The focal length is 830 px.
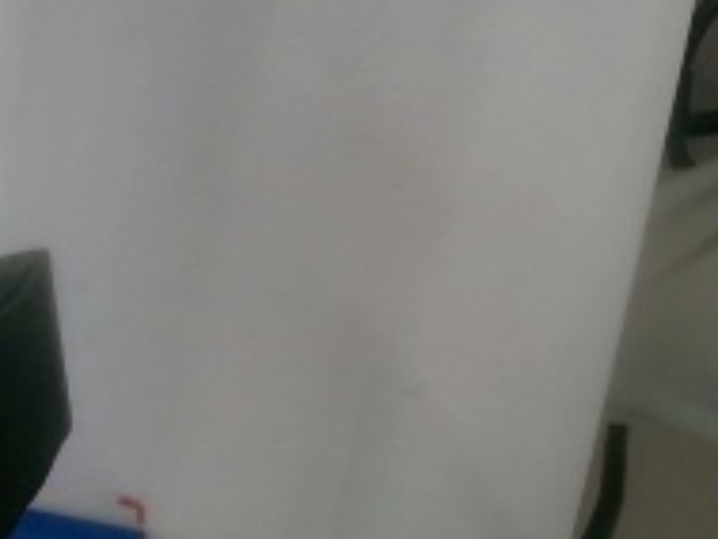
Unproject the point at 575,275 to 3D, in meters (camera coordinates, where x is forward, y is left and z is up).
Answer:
(0.257, -0.067, -0.002)

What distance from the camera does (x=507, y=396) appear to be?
26.4cm

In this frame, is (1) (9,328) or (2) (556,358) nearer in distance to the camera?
(1) (9,328)

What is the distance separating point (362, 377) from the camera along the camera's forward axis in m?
0.264

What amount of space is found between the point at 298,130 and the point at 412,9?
0.162 ft

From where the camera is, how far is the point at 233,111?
251mm

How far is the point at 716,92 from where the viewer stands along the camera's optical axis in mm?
791

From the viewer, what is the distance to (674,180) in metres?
0.427

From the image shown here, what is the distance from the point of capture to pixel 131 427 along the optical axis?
26.9 centimetres

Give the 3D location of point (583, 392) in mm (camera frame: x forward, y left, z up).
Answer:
(264, -71, -39)

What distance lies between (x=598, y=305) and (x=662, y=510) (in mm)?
800

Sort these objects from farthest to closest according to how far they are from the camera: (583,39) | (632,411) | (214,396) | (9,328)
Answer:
(632,411) → (214,396) → (583,39) → (9,328)

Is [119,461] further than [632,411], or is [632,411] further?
[632,411]

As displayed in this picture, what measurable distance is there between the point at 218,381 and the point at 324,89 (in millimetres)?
99

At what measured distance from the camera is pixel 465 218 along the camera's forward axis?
255 millimetres

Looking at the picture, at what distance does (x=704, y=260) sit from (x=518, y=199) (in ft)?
0.596

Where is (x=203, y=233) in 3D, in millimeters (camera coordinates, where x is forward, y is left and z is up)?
(257, 49, 11)

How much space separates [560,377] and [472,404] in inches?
1.13

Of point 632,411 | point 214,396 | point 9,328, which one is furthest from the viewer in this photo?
point 632,411

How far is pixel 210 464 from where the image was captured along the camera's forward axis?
27.1cm

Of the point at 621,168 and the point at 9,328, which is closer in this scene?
the point at 9,328

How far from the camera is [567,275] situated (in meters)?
0.257

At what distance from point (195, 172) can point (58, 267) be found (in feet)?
0.178
